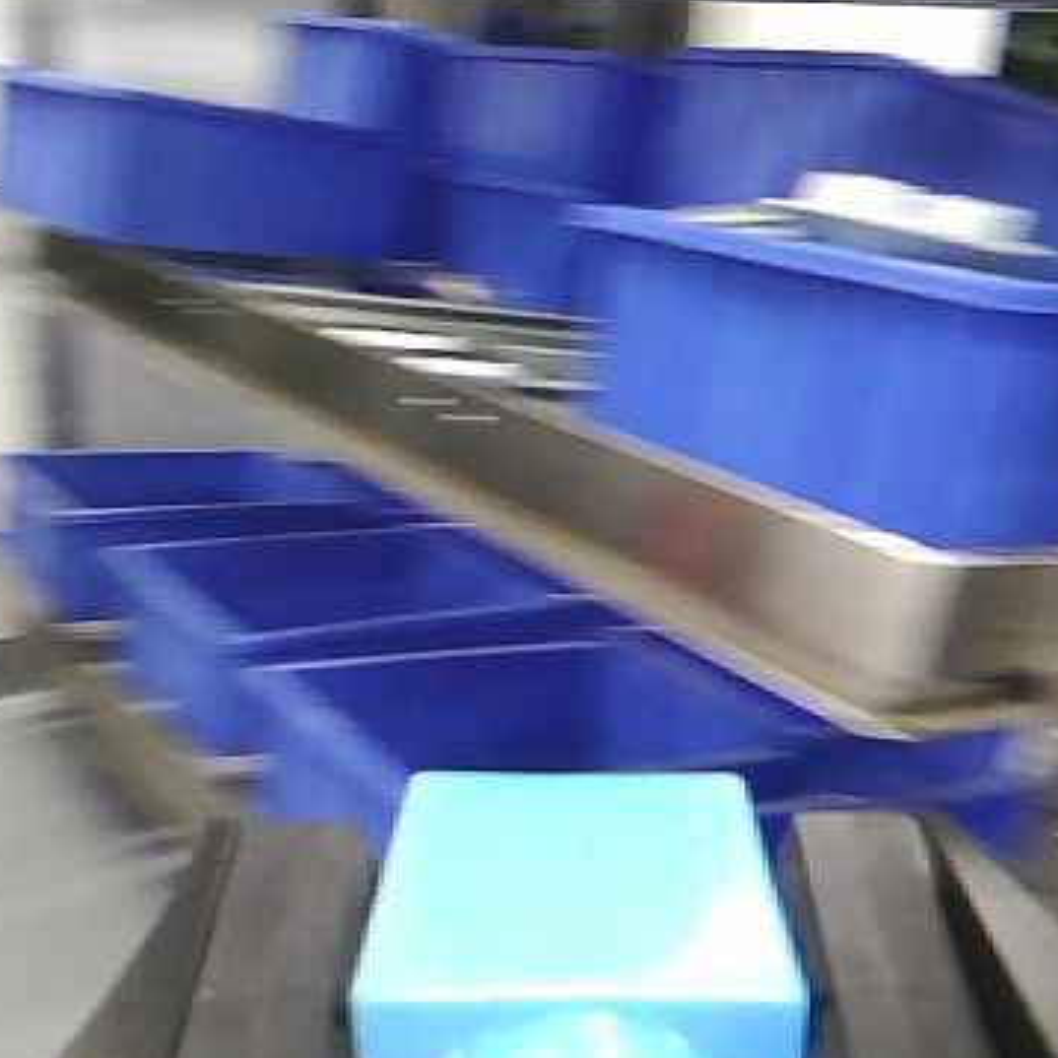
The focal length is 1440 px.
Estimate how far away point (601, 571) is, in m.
0.98
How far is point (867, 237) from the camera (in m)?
0.99
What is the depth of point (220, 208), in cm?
167.3
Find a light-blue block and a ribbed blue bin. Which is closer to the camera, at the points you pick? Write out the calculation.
Light-blue block: pixel (580, 991), depth ≈ 9.3 cm
Ribbed blue bin: pixel (947, 406), depth ≈ 78.4 cm
Comparison: 9.3 < 78.4
Closer: light-blue block
